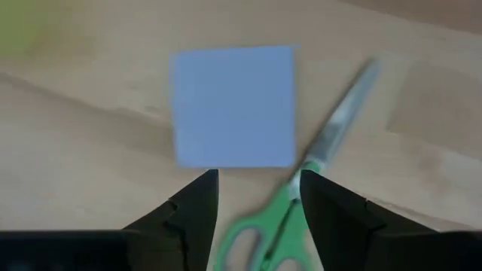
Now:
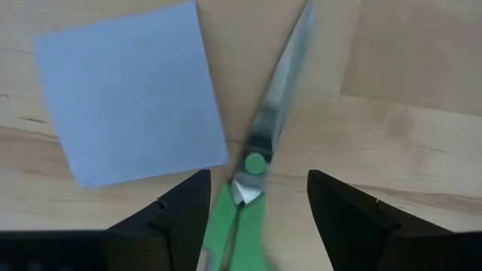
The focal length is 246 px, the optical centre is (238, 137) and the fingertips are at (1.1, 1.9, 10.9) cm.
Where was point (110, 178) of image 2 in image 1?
[202, 163]
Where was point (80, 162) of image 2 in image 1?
[185, 148]
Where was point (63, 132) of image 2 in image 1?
[177, 124]
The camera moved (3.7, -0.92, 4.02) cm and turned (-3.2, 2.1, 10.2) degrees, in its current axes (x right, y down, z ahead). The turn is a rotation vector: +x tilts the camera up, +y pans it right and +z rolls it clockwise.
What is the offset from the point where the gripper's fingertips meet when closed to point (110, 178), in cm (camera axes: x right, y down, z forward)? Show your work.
In image 1: (202, 163)
Lens distortion: small
Corrected for the turn = (202, 163) rotated by (3.2, -2.1, -10.2) degrees = (197, 156)
Shift in x = 197 - 110 = 87 px
Pixels from centre = 197 - 238 = -41 px
Depth = (focal length * move right - pixels from centre * move ahead) / shift = (246 * 3.7 - (-41) * 4.02) / 87 = (910.2 - (-164.82)) / 87 = 1075.02 / 87 = 12.4 cm
Right of the camera = (x - centre x) * depth / focal length = (110 - 238) * 12.4 / 246 = -6.5 cm
Down from the camera = (y - centre y) * depth / focal length = (178 - 137) * 12.4 / 246 = 2.1 cm
From the fingertips = (right, down, depth) - fingertips = (-6.5, 2.1, 12.4) - (1.1, 1.9, 10.9) = (-7.6, 0.2, 1.5) cm
Would closing now pinch that exact spot? no
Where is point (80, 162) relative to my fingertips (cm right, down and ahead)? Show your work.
In image 1: (185, 148)
Lens distortion: small
Corrected for the turn = (185, 148) rotated by (3.2, -2.1, -10.2) degrees = (177, 144)
Shift in x = 177 - 80 = 97 px
Pixels from centre = 177 - 238 = -61 px
Depth = (focal length * move right - pixels from centre * move ahead) / shift = (246 * 3.7 - (-61) * 4.02) / 97 = (910.2 - (-245.22)) / 97 = 1155.42 / 97 = 11.9 cm
Right of the camera = (x - centre x) * depth / focal length = (80 - 238) * 11.9 / 246 = -7.6 cm
Down from the camera = (y - centre y) * depth / focal length = (162 - 137) * 11.9 / 246 = 1.2 cm
From the fingertips = (right, down, depth) - fingertips = (-7.6, 1.2, 11.9) - (1.1, 1.9, 10.9) = (-8.7, -0.7, 1.0) cm
Would closing now pinch that exact spot? no
